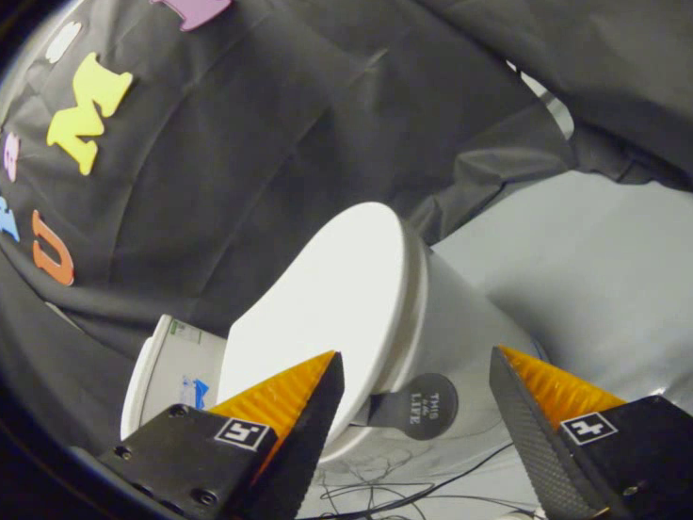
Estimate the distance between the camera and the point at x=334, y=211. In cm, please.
101.4 centimetres
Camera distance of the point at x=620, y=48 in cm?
17.6 centimetres
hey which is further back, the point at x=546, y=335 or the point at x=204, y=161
the point at x=204, y=161
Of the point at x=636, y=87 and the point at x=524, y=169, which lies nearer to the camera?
the point at x=636, y=87
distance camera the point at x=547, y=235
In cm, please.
63.2 centimetres
